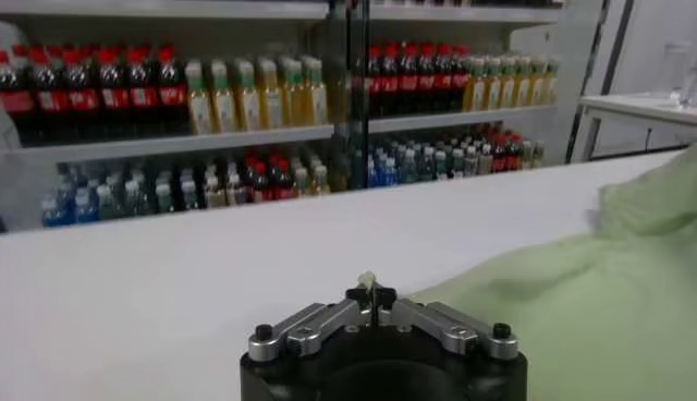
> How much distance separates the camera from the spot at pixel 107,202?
about 1.03 m
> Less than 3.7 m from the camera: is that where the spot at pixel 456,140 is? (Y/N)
Y
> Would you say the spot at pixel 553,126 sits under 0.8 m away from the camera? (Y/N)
N
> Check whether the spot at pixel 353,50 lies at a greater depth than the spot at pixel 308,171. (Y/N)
N
